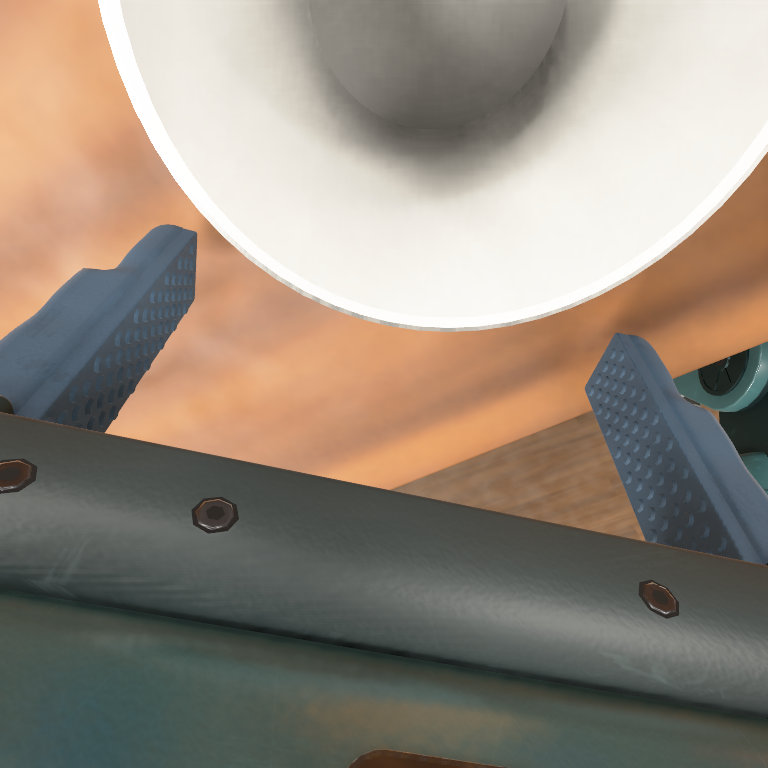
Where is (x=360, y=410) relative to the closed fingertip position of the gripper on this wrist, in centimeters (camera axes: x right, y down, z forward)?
(-1.4, 2.8, 4.4)

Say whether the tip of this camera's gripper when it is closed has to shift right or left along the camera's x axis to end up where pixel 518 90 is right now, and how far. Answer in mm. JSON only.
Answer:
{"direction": "right", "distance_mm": 25}

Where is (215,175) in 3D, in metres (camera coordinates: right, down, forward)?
(-0.020, -0.024, 0.066)

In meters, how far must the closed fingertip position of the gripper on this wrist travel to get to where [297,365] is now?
0.050

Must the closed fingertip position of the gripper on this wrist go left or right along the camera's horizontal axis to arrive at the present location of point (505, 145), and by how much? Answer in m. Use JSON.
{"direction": "right", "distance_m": 0.018}

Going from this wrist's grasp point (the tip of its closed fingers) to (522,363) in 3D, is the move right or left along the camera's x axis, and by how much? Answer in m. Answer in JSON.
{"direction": "right", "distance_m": 0.039}

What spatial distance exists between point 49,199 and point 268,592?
0.490 ft

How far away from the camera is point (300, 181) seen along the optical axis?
3.32 inches

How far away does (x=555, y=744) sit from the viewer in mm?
48

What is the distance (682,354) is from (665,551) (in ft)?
0.410

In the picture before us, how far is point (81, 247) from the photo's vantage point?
16.4 centimetres

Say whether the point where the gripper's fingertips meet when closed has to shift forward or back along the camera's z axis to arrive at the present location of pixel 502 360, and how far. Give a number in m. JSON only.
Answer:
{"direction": "forward", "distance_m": 0.030}

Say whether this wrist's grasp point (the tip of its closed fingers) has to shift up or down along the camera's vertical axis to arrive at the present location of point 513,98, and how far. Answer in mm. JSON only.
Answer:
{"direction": "up", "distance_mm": 46}

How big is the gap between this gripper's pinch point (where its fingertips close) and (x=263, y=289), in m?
0.047

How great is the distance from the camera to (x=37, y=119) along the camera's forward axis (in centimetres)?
14.4

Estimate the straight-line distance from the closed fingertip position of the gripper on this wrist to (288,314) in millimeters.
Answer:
42

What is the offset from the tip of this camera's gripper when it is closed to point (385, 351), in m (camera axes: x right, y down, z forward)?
(-0.005, 0.008, 0.030)

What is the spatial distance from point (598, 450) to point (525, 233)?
1265 mm

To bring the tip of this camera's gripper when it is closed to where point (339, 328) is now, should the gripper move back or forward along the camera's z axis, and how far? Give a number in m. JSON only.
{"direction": "forward", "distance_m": 0.025}

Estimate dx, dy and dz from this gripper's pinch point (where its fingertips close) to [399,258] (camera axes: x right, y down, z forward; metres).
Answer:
(-0.003, 0.000, -0.070)
